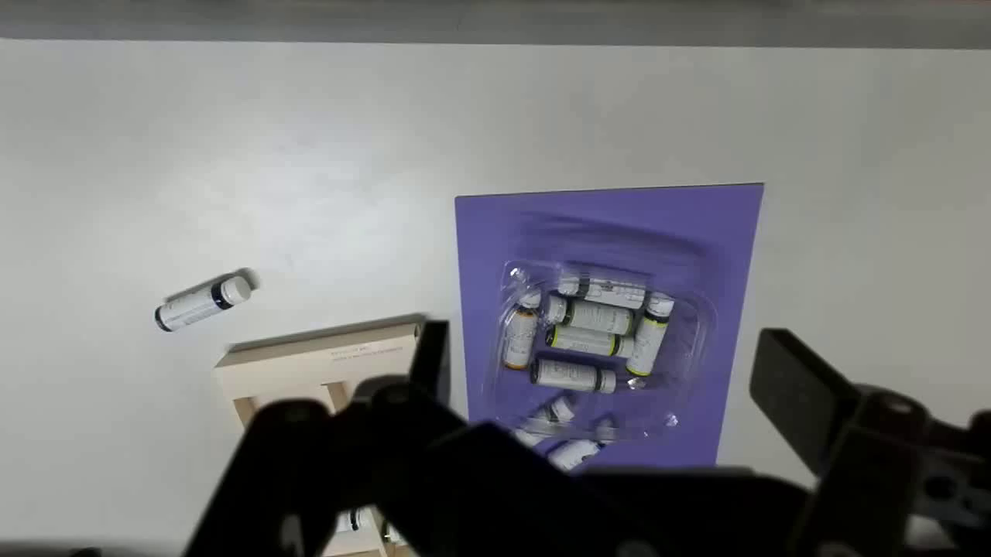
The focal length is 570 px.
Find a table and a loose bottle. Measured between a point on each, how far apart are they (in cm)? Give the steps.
Table: pixel (310, 154), depth ≈ 44.6 cm
Loose bottle: pixel (203, 302), depth ≈ 47.4 cm
Difference across the image ≈ 15.3 cm
Depth difference = 47.4 − 44.6 = 2.8 cm
Total distance = √(difference across the image² + depth difference²) = √(15.3² + 2.8²) = 15.6 cm
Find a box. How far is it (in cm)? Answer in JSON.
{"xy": [310, 367], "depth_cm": 50.1}
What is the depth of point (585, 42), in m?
0.42
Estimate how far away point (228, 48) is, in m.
0.41
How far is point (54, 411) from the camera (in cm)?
53.5
